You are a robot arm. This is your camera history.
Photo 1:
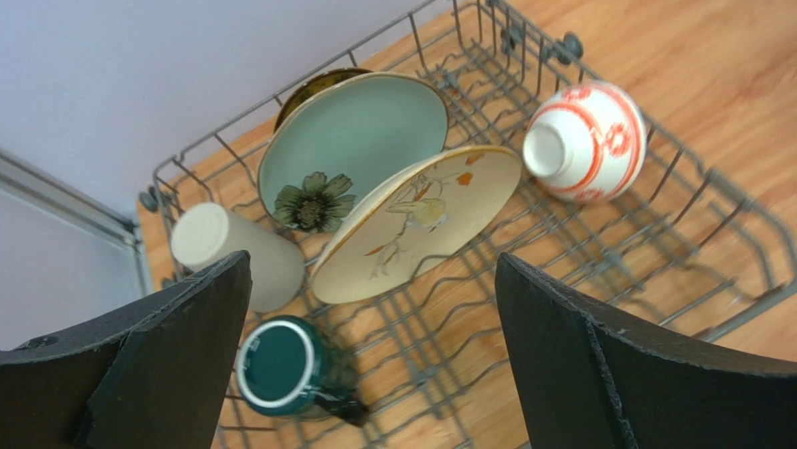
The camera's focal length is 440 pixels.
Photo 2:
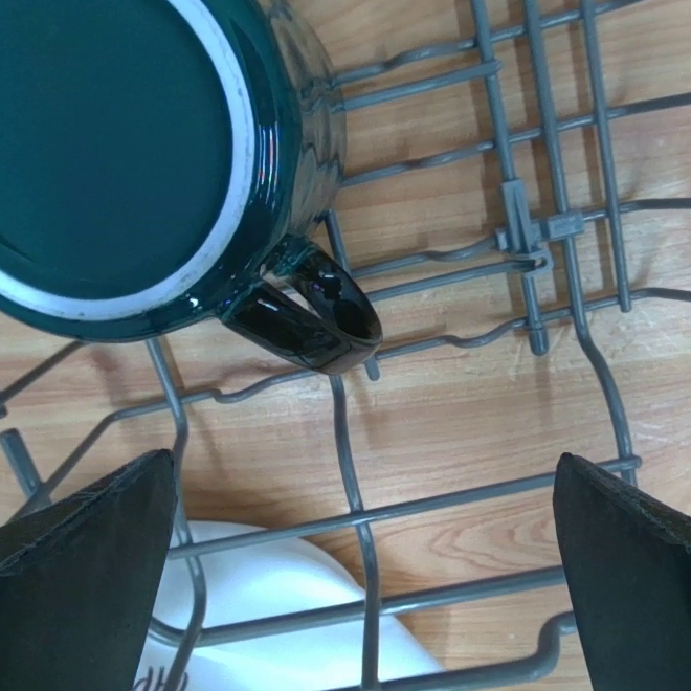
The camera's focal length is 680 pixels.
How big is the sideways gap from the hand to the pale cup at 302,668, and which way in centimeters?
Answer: 2.1 cm left.
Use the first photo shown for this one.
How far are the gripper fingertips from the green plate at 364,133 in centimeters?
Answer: 27.7 cm.
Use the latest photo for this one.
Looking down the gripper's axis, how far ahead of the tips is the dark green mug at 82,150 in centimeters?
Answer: 3.0 cm.
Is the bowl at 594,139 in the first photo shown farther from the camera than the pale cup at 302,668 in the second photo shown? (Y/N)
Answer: Y.
